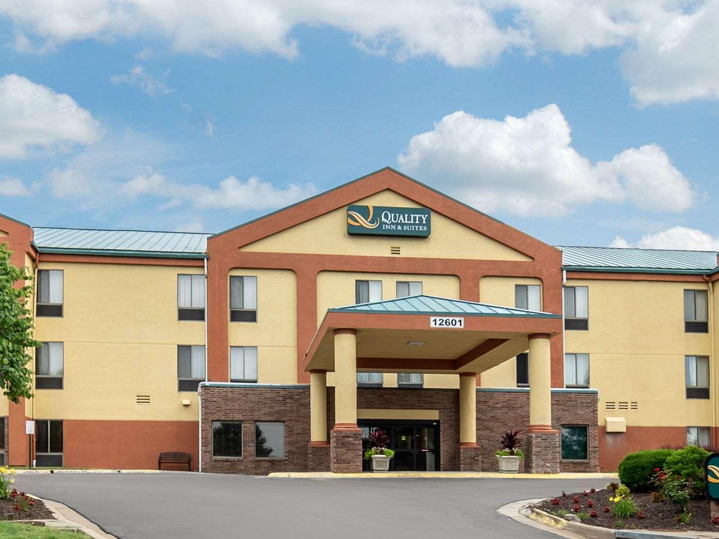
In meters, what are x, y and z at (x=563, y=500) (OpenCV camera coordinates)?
(3.97, 4.51, 21.01)

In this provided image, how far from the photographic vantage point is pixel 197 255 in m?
41.3

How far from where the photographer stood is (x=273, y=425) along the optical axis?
3987 cm

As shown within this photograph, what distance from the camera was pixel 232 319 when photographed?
4130 cm

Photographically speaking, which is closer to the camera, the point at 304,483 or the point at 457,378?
the point at 304,483

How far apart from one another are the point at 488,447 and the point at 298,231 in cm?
1097

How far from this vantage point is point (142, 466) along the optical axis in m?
40.2

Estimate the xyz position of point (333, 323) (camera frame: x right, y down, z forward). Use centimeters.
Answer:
(-79, 166, 3265)

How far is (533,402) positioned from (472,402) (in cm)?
441

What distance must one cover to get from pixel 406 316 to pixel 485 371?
35.3 ft

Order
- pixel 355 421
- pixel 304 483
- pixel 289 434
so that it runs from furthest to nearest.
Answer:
1. pixel 289 434
2. pixel 355 421
3. pixel 304 483

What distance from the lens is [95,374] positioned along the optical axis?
4034cm

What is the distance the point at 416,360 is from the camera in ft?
131

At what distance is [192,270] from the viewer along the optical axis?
1626 inches

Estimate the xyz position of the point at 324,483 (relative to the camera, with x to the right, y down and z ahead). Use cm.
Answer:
(-92, 555, 2780)

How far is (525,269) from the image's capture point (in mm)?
43374

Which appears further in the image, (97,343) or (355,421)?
(97,343)

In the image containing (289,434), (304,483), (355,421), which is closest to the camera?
(304,483)

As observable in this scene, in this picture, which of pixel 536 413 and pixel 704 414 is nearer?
pixel 536 413

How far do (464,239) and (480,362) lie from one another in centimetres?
631

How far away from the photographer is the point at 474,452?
39.3 meters

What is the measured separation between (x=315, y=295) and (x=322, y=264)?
1263mm

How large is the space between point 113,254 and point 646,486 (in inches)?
995
